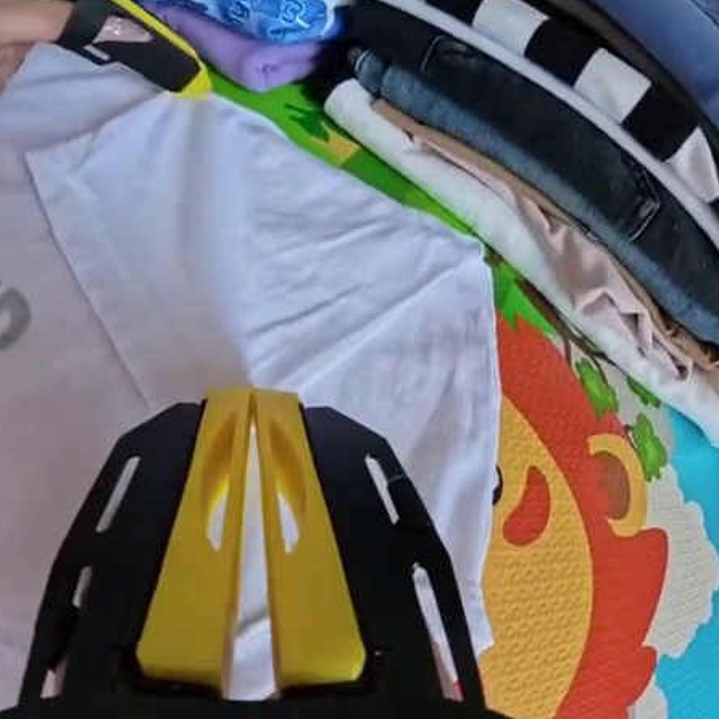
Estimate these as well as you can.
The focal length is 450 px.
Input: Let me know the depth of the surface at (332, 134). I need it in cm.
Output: 49.2 cm
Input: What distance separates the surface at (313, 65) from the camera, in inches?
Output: 20.3 in
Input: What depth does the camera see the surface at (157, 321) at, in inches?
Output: 11.1 in
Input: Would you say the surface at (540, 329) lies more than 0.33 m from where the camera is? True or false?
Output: true
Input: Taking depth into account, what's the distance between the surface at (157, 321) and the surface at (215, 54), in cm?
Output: 36.4 cm
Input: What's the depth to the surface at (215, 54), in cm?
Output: 43.8 cm
